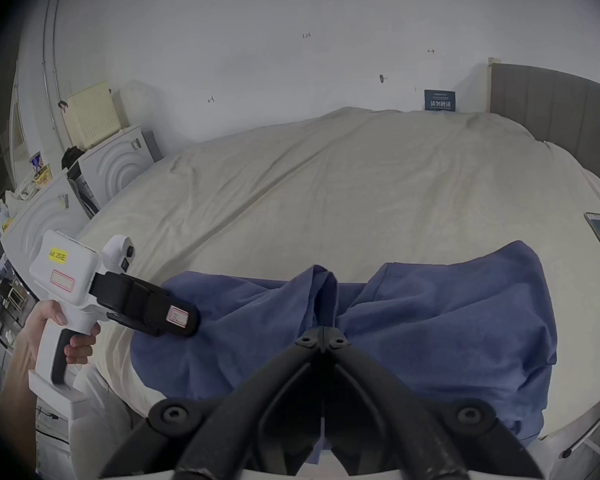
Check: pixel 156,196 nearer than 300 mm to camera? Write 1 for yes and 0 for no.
0
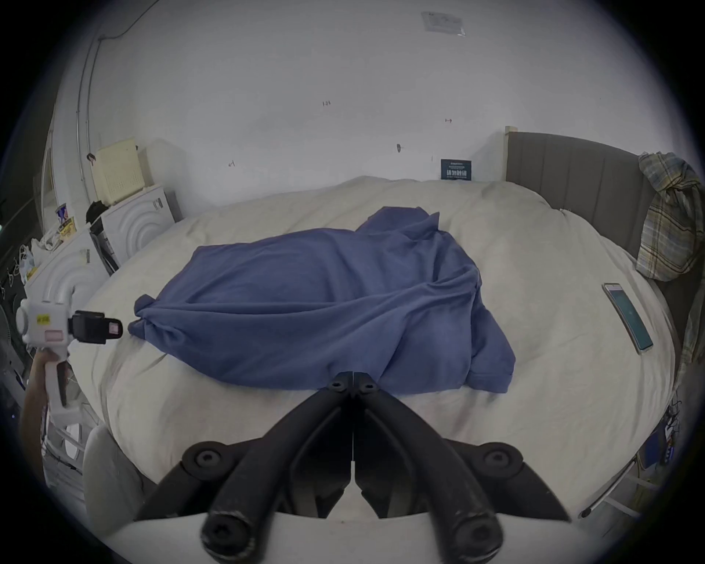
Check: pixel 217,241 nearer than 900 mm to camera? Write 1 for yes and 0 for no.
1
